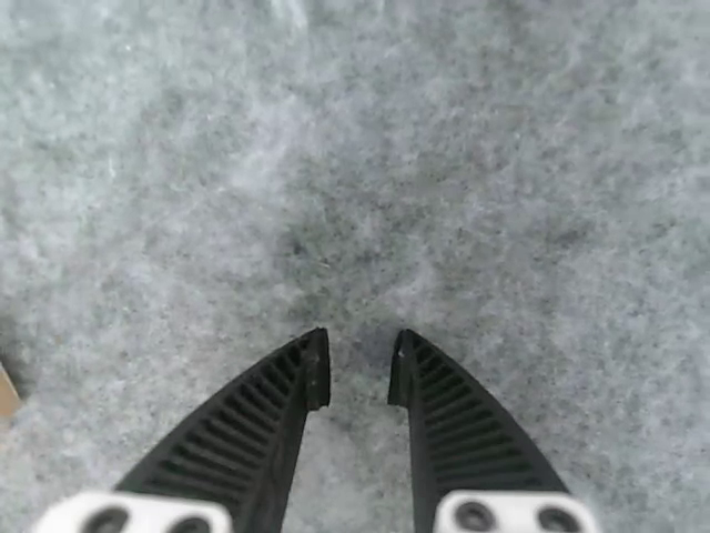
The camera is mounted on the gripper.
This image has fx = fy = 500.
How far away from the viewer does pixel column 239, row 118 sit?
12.4 cm
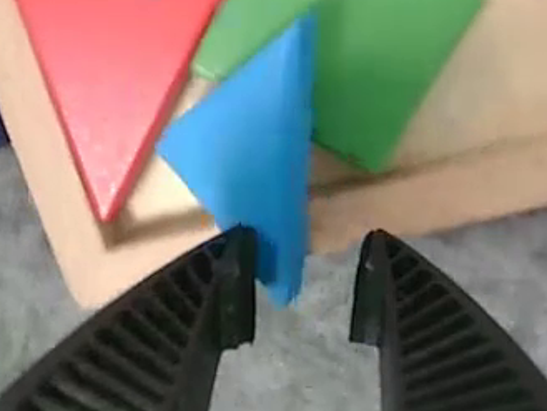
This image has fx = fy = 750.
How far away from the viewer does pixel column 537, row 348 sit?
14.2 cm
